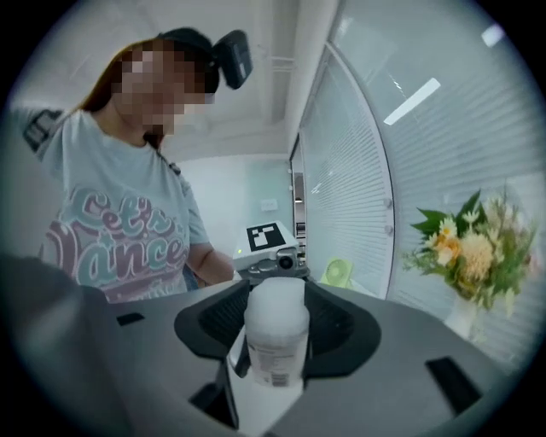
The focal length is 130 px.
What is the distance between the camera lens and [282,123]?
7.871ft

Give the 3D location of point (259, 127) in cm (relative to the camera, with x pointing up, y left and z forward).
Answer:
(196.5, 35.6, 236.2)

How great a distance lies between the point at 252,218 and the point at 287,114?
209.9 cm

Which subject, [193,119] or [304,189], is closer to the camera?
[304,189]

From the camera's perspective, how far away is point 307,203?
1.431m

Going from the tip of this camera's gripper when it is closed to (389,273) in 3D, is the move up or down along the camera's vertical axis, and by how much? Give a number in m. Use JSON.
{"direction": "down", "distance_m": 0.140}

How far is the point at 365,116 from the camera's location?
41.2 cm

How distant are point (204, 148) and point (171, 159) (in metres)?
0.856

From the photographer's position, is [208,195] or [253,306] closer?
[253,306]

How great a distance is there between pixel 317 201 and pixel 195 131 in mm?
3047

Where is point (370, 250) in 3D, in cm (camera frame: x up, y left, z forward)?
(-13.1, -41.3, 48.7)

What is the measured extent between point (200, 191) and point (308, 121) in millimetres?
2215

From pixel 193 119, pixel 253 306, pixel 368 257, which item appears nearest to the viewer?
pixel 253 306

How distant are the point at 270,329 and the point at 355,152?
0.756 meters

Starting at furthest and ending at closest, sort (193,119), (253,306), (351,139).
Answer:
(193,119) → (351,139) → (253,306)

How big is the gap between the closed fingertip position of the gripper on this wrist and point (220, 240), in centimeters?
250.2

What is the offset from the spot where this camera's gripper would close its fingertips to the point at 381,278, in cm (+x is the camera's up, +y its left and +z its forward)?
(-17.6, -42.3, 29.4)

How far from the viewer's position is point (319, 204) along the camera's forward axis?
1.097 metres

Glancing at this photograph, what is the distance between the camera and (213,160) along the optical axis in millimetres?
2313

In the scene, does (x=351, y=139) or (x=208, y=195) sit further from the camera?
(x=208, y=195)

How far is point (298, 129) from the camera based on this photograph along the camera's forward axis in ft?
4.982

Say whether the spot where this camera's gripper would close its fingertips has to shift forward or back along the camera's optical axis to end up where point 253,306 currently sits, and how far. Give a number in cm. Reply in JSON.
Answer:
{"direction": "back", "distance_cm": 2.0}

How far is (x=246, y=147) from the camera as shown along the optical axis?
7.719 feet

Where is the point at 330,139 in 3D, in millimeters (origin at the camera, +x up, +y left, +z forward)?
(584, -387, 798)

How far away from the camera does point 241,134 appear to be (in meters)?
2.339

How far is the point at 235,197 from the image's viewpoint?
2.345m

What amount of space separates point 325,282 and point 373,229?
31.1 cm
